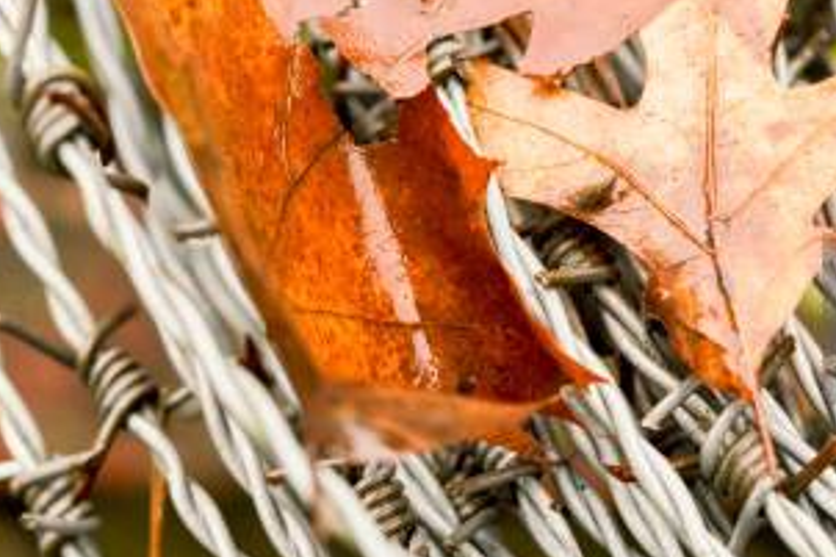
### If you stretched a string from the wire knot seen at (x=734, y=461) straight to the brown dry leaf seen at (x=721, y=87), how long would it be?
That's roughly 5 cm.

